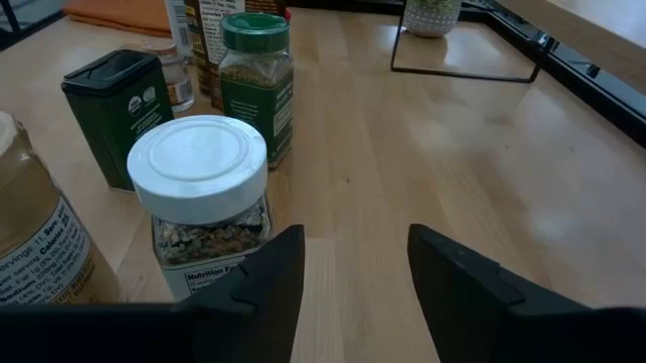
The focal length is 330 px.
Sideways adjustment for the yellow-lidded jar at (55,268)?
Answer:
Left 10.9 cm
